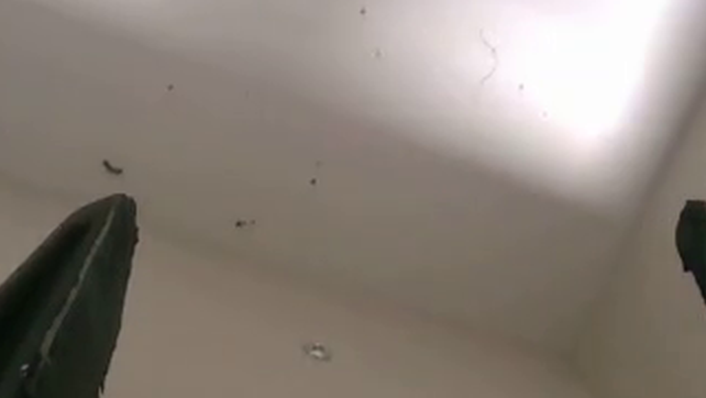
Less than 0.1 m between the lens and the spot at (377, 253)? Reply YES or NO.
NO
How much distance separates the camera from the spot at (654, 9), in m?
It's about 0.234 m away.
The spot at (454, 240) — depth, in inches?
Close to 10.4 in.
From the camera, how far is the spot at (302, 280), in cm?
I'd estimate 26.5 cm.
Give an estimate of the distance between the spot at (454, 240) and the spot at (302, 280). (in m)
approx 0.058 m
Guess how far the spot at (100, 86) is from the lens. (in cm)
23.5 cm from the camera.
